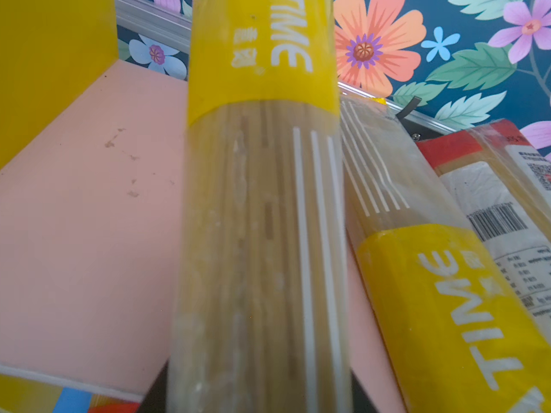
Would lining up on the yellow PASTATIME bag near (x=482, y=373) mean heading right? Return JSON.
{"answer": true}
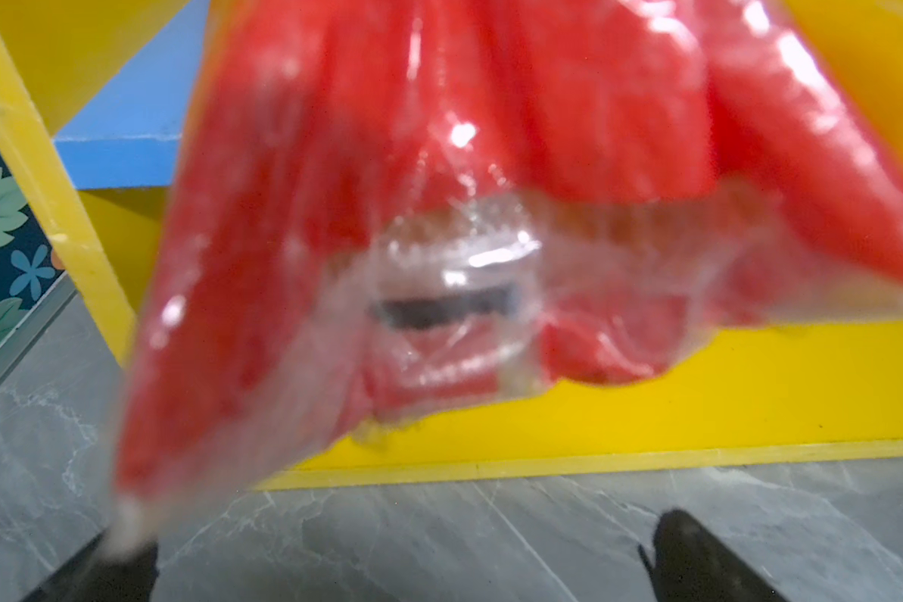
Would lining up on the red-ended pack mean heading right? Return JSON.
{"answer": true}
